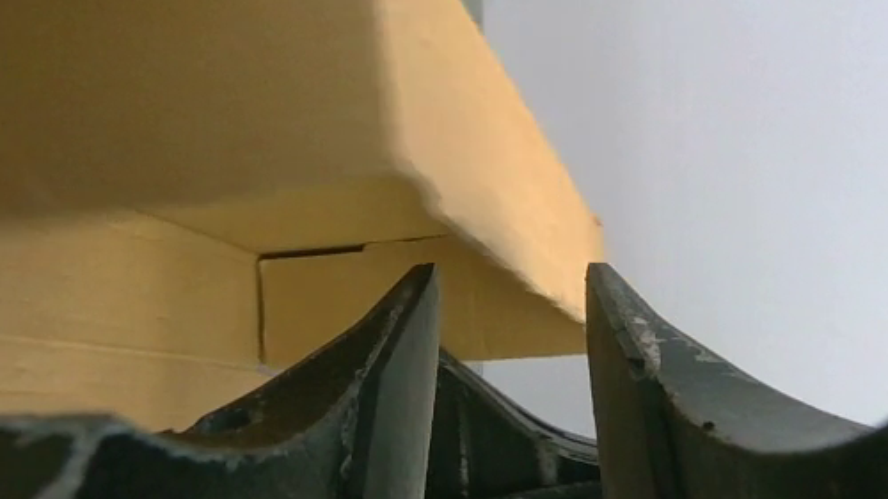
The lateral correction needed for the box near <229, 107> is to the left.
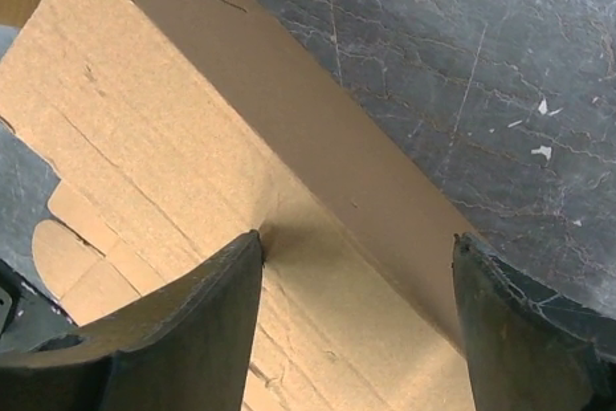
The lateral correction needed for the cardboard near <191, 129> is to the left.
